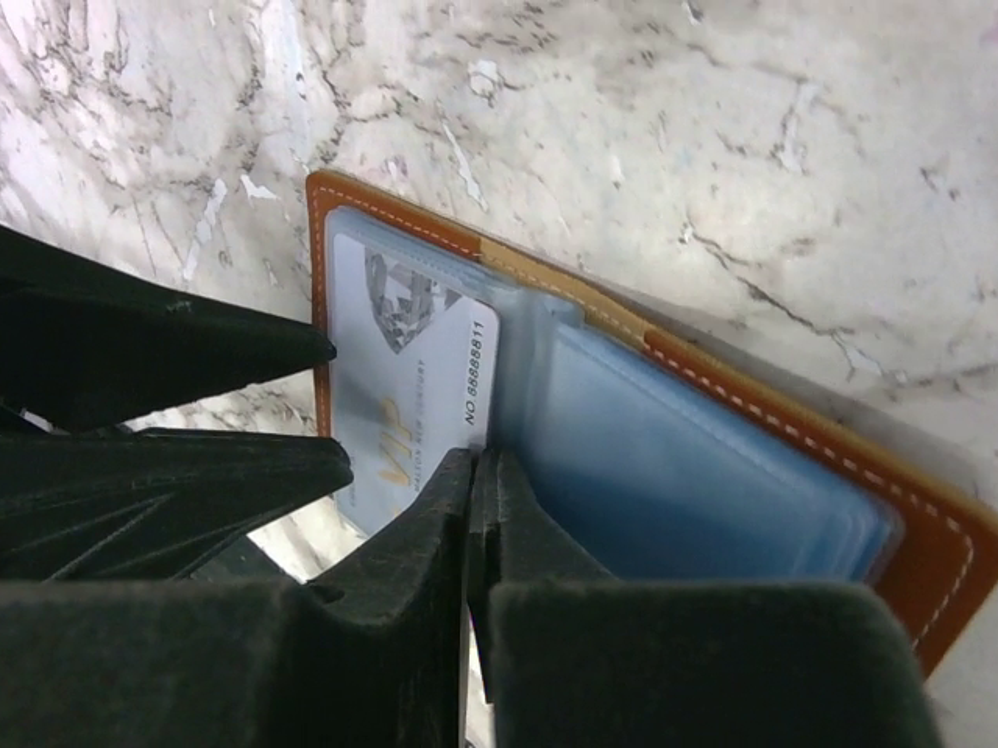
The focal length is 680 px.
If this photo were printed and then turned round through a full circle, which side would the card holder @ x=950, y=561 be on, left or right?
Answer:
Right.
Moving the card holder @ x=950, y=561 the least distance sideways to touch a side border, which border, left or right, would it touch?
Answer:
Right.
